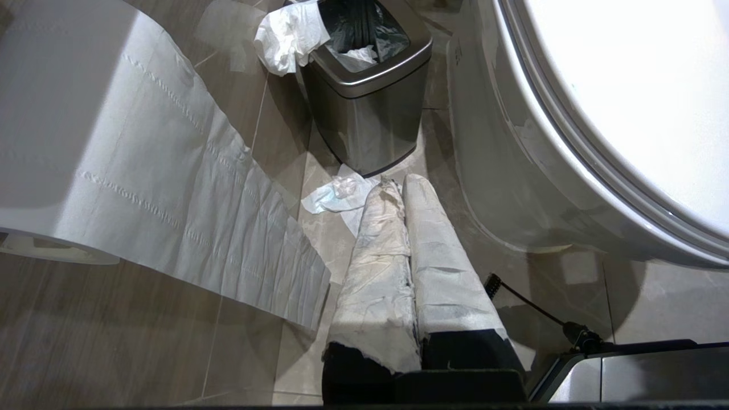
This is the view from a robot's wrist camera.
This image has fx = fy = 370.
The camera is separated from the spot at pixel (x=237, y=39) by 513mm.
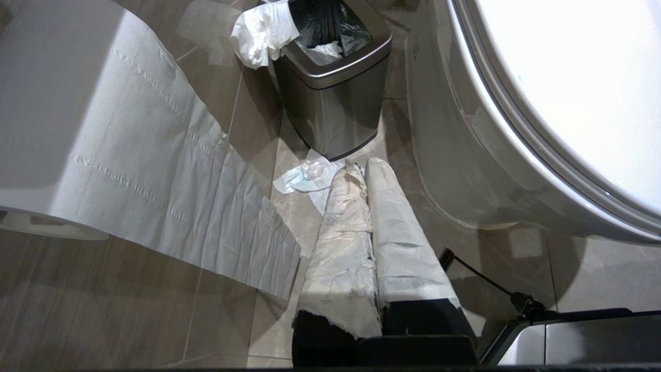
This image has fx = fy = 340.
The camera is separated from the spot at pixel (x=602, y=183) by 298mm.
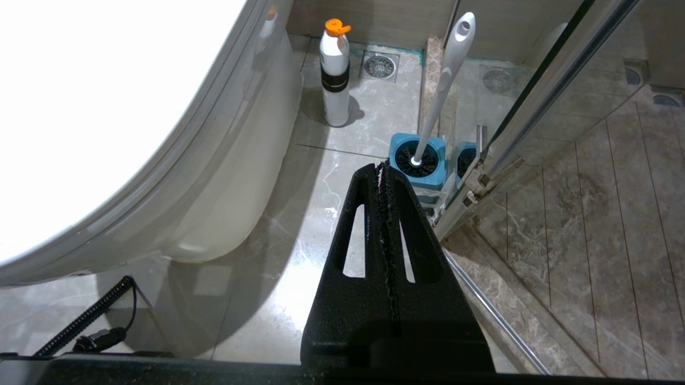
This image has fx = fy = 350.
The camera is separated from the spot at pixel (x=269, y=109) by 697mm.
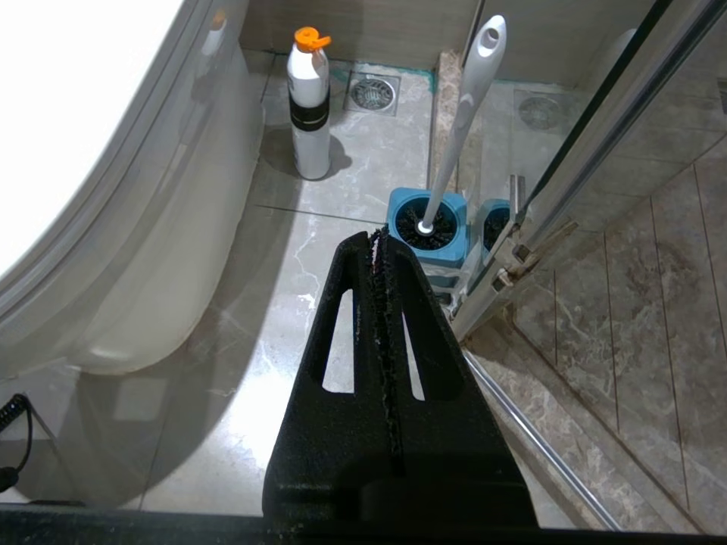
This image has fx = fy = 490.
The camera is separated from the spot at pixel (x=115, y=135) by 336mm.
